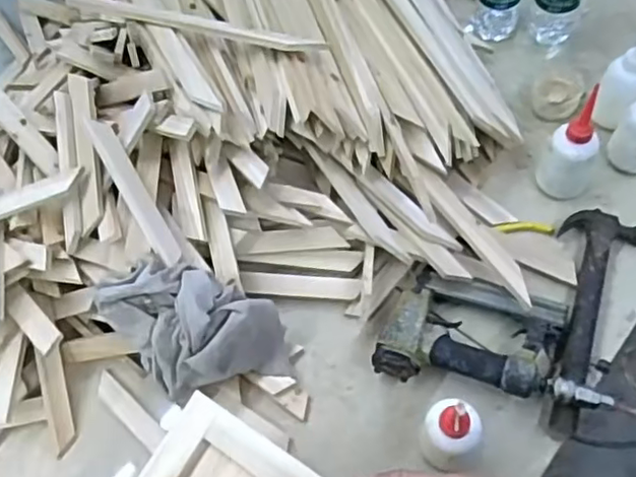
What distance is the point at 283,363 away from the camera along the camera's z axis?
0.730m

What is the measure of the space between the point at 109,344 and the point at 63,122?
271 millimetres

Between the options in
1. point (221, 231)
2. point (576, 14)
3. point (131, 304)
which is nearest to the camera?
point (131, 304)

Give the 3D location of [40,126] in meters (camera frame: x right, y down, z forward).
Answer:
(-0.337, -0.136, 0.757)

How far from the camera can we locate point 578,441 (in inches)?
49.41

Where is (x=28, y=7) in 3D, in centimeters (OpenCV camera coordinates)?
(-48.6, -38.9, 105.2)

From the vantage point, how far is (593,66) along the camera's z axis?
2.906ft

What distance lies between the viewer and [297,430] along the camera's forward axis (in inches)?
27.81

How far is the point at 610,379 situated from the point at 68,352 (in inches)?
43.98

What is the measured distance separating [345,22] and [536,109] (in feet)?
0.945

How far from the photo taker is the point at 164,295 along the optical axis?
0.679 meters

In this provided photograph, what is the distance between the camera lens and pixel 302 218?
0.755 m

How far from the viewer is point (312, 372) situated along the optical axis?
0.737m

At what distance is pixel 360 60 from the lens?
79.7 cm

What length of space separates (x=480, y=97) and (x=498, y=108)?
28 millimetres

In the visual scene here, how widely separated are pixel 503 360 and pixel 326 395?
201mm

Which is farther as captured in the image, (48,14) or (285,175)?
(48,14)

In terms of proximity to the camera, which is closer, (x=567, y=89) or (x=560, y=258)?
(x=560, y=258)

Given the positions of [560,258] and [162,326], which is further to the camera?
[560,258]

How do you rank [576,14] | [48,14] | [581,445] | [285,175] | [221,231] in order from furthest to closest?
[581,445]
[48,14]
[576,14]
[285,175]
[221,231]

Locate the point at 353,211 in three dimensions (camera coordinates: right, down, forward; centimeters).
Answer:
(4.3, -3.3, 77.1)

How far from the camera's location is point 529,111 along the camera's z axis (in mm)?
863

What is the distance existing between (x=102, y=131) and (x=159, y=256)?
15.6cm
